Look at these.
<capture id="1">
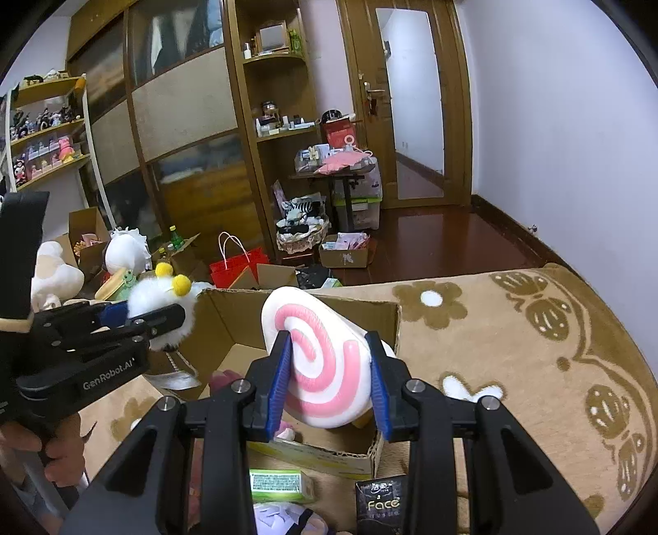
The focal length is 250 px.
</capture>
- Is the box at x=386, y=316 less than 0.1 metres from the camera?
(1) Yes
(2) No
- (2)
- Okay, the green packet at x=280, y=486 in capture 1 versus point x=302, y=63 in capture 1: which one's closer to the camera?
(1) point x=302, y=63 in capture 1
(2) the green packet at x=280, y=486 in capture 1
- (2)
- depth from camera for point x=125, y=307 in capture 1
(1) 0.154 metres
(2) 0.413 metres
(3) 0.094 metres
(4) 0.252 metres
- (1)
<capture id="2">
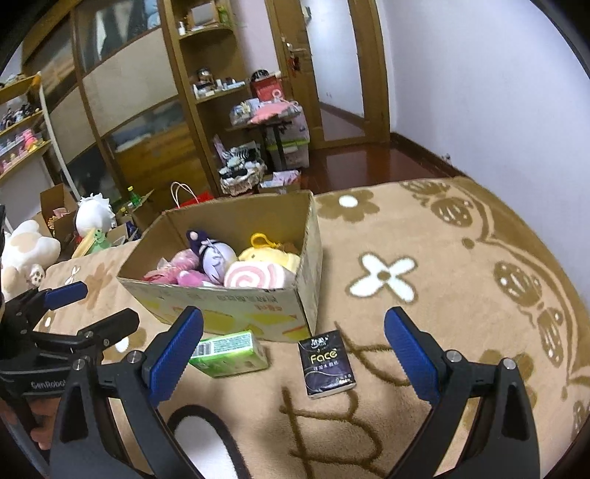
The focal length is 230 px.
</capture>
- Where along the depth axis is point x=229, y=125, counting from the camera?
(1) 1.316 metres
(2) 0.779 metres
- (1)
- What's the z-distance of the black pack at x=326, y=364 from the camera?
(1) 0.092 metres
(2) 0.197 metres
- (2)
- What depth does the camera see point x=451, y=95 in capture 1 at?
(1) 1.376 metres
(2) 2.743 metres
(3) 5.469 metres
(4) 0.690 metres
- (1)
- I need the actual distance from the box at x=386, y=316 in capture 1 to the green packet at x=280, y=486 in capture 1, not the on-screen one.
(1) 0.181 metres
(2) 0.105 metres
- (1)
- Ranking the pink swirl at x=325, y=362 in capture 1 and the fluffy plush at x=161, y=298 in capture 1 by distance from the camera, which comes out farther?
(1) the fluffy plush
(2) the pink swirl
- (1)
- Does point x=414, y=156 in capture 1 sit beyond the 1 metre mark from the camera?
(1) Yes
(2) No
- (1)
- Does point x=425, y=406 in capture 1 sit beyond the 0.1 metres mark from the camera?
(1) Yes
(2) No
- (2)
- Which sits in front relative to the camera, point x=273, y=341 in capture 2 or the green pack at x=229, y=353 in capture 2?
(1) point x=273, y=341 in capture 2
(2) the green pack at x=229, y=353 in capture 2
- (2)
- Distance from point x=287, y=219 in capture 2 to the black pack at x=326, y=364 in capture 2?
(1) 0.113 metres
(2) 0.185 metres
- (2)
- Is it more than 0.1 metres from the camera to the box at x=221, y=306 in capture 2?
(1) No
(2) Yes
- (2)
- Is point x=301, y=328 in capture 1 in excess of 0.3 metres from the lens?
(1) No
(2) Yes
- (1)
